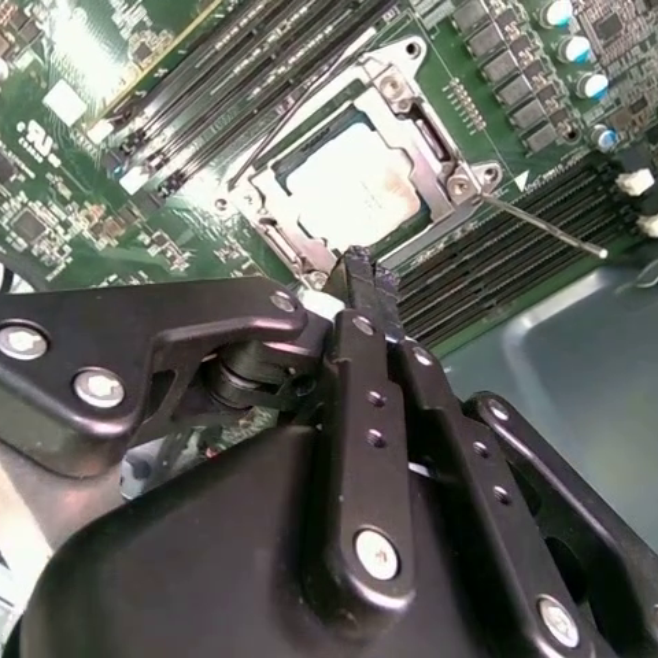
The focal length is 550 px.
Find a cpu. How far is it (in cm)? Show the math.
Pixel: (352, 178)
Edge pixels: (306, 229), (401, 154)
Size in the image = sqrt((401 - 306)^2 + (229 - 154)^2) = 121 px
Real size ≈ 4.7 cm
Distance = focal length * real size / size in the image = 550 * 4.7 / 121 = 21.4 cm
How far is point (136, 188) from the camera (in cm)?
20.6
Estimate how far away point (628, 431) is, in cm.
17.1
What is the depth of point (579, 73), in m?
0.194
